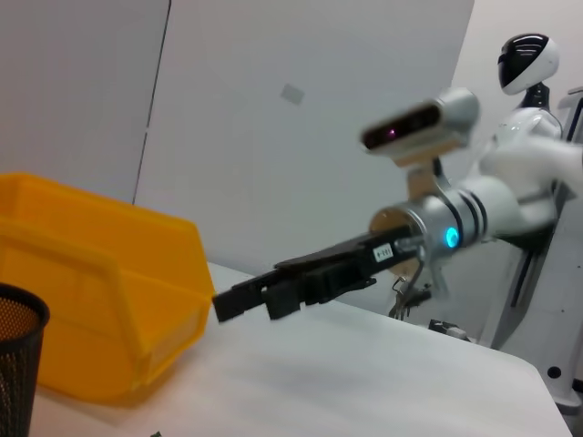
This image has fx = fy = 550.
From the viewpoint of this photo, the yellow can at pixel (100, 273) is 37.7 centimetres away.
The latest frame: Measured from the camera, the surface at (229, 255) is 82.4 centimetres away.
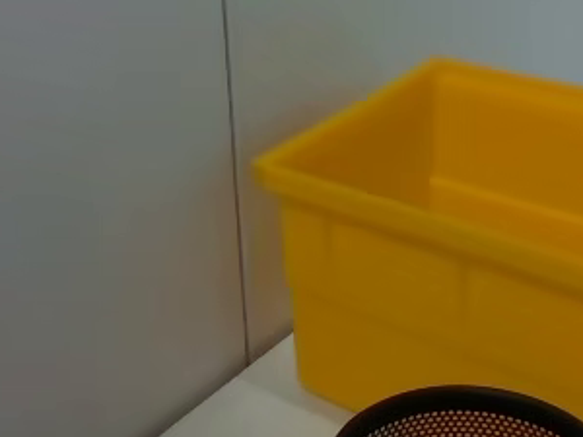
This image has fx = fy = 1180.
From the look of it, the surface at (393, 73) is 59.7 centimetres from the camera.
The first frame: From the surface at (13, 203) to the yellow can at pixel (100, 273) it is 20.1 centimetres.
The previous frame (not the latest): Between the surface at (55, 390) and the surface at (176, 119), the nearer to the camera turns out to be the surface at (55, 390).
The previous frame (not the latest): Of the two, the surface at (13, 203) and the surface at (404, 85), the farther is the surface at (404, 85).
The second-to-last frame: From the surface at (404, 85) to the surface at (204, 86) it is 27.6 centimetres.
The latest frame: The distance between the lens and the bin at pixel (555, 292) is 41.6 centimetres.
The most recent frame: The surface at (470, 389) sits 36.9 centimetres from the camera.
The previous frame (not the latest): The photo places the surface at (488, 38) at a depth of 230.5 centimetres.
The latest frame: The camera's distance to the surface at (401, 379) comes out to 48.9 centimetres.
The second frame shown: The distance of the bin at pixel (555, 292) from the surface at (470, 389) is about 6.5 centimetres.
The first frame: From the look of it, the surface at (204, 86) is 78.7 centimetres from the camera.
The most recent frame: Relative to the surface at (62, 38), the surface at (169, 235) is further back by 7.8 centimetres.
